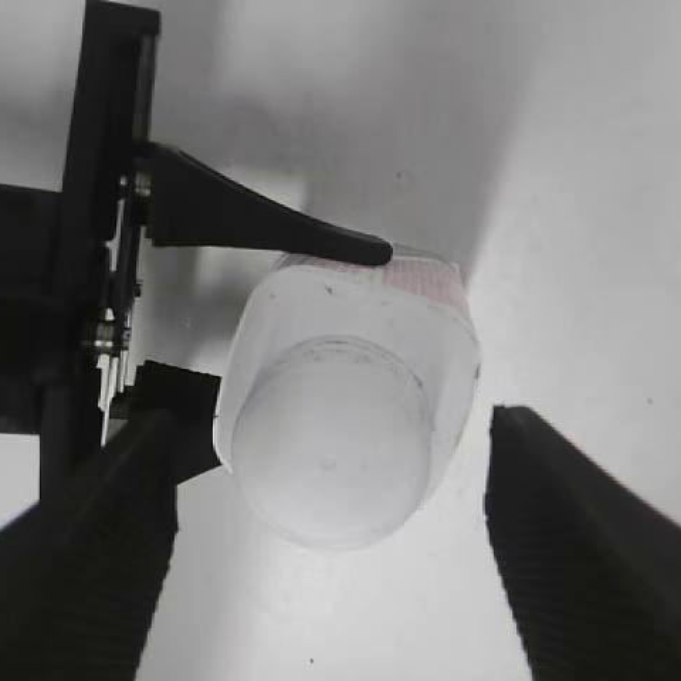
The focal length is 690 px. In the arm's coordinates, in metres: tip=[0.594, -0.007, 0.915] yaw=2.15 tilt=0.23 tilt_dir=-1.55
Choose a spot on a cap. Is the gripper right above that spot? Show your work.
Cap: at (329, 457)
Spot straight below the gripper: (342, 433)
Gap right in the image ≈ -0.002 m
Gap up in the image ≈ -0.006 m
Image right, in the arm's axes = (cos(yaw), sin(yaw)) = (cos(2.15), sin(2.15)) = (-0.547, 0.837)
Image up, in the arm's axes = (-sin(yaw), cos(yaw)) = (-0.837, -0.547)
Move = gap right × image right + gap up × image up = -0.002 × (-0.547, 0.837) + (-0.006) × (-0.837, -0.547) = (0.006, 0.002) m
New position = tip + move = (0.594, -0.007) + (0.006, 0.002) = (0.600, -0.005) m
Distance to move = √(0.006² + 0.002²) = 0.006 m
Lined up (within 0.02 m)? 0.006 < 0.02, so yes
